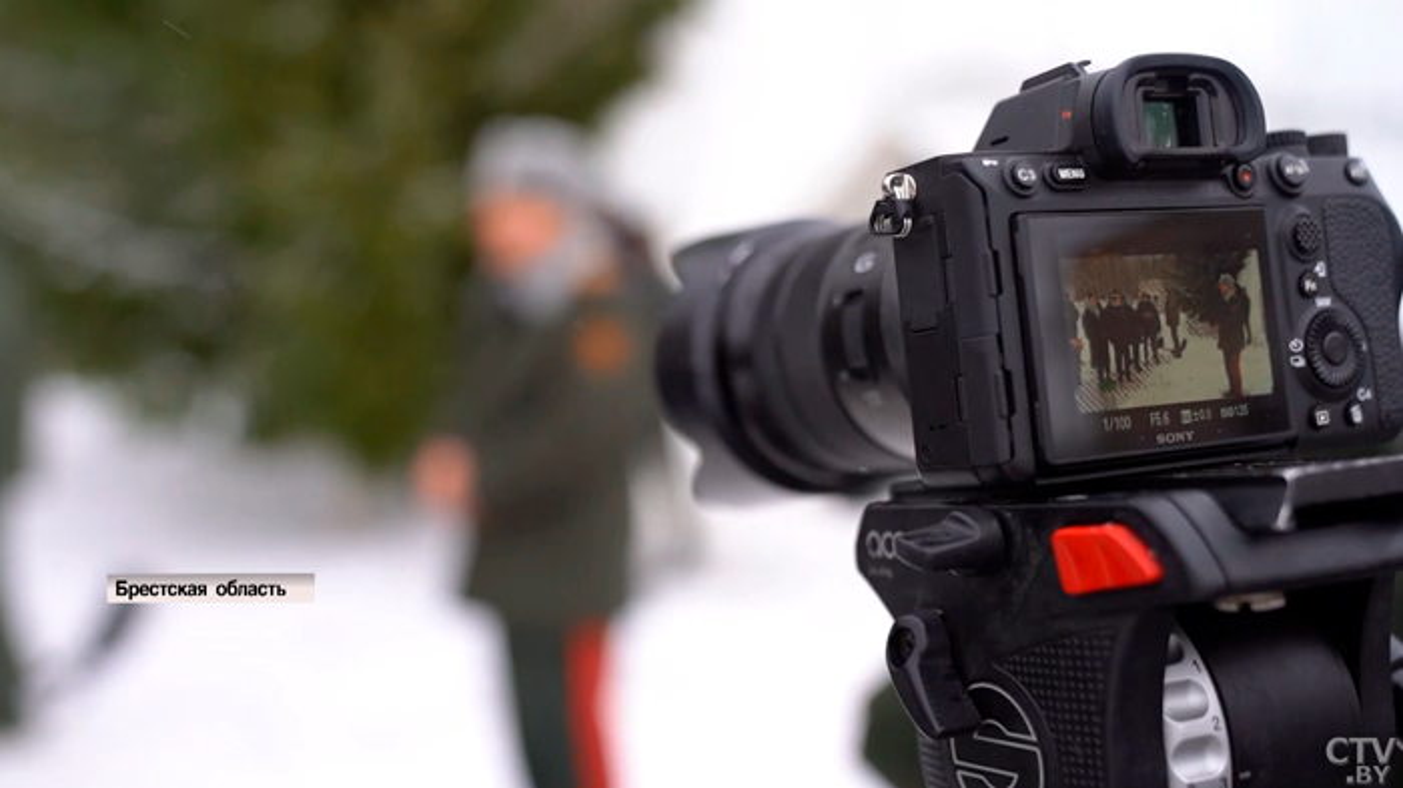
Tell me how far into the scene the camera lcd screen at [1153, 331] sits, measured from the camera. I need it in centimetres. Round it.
The camera's distance to the camera lcd screen at [1153, 331] comes out to 44 centimeters.
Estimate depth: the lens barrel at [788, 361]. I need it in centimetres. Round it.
The scene depth at the lens barrel at [788, 361] is 55 centimeters.
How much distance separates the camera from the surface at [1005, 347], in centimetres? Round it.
Measured from the camera, the surface at [1005, 347] is 42 centimeters away.
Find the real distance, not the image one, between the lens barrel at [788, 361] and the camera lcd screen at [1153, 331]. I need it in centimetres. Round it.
distance from the lens barrel at [788, 361] to the camera lcd screen at [1153, 331] is roughly 14 centimeters
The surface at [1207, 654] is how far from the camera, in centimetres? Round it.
Judging by eye, the surface at [1207, 654] is 43 centimeters from the camera.
